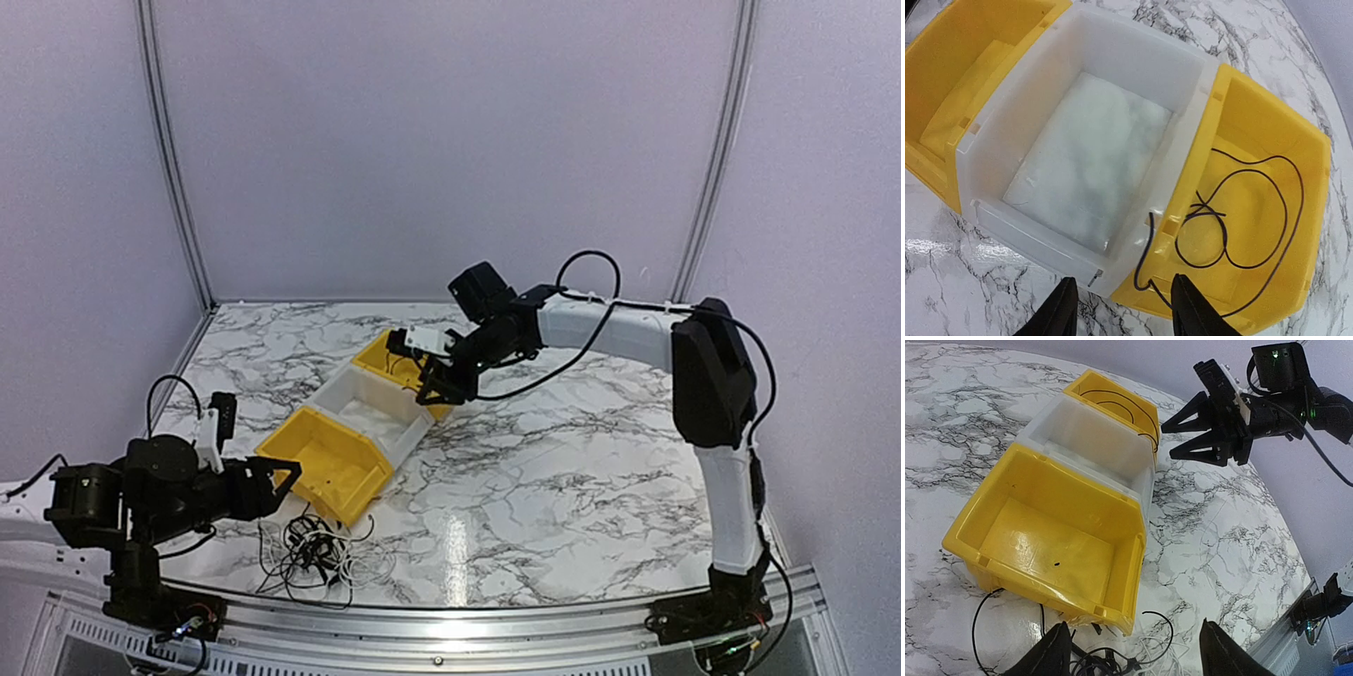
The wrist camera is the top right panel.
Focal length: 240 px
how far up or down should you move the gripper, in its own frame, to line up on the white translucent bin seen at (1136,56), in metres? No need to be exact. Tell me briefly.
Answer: The white translucent bin seen at (1136,56) is 0.09 meters up.
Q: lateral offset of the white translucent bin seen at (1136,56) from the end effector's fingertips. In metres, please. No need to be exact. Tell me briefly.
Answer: About 0.01 meters to the right.
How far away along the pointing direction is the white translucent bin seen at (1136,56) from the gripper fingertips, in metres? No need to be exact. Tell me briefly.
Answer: 0.14 meters along the approach axis.
